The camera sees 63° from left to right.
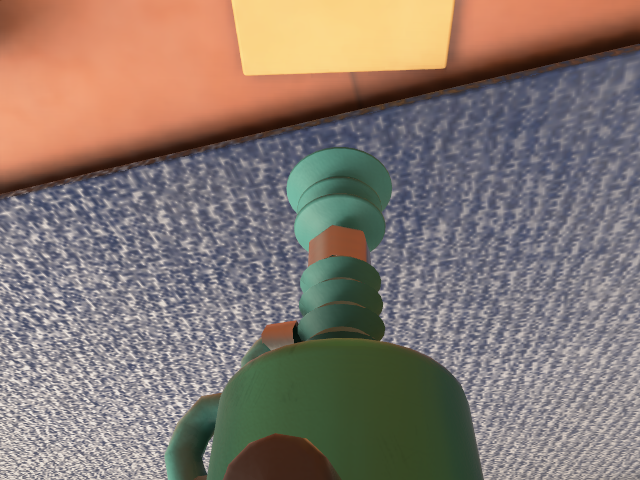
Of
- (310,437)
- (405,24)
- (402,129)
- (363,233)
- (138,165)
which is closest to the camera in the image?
(310,437)

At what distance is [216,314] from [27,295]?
141mm

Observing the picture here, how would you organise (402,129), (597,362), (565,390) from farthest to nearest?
(565,390) → (597,362) → (402,129)

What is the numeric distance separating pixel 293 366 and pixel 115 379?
18.25 inches

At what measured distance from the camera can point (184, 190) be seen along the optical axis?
1.041ft

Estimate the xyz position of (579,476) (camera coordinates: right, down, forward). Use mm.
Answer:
(311, 284, 628)

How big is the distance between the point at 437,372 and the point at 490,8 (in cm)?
24.5

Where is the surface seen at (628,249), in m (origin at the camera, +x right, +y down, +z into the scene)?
(0.205, 0.006, 0.348)

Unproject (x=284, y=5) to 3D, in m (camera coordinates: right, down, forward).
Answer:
(-0.017, -0.115, 0.257)

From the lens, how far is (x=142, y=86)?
299 millimetres

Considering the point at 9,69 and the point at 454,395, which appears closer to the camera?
the point at 454,395

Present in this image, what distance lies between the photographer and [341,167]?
0.115 metres

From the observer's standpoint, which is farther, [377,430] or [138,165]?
[138,165]

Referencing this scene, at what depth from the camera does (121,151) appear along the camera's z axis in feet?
1.088

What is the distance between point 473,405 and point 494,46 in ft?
1.152

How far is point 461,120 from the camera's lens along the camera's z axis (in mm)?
279

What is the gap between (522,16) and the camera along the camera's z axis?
0.877ft

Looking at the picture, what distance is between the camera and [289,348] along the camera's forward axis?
0.073 meters

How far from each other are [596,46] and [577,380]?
1.015 ft

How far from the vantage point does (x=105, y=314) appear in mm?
409

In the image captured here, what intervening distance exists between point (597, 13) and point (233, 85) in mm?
195

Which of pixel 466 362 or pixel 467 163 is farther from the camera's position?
pixel 466 362

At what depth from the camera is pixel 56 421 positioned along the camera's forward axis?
0.544 m
